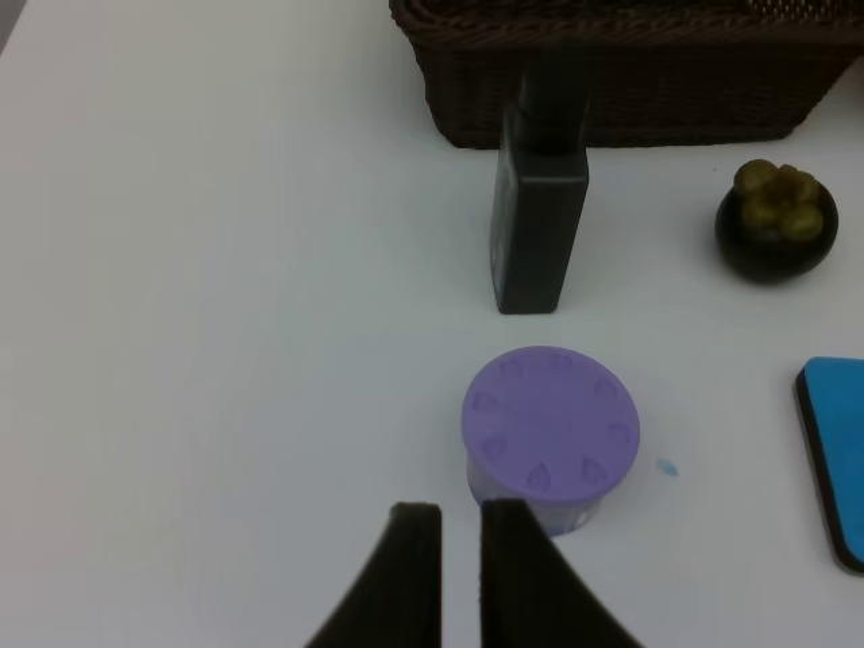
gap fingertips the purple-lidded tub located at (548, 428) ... 22.9 centimetres
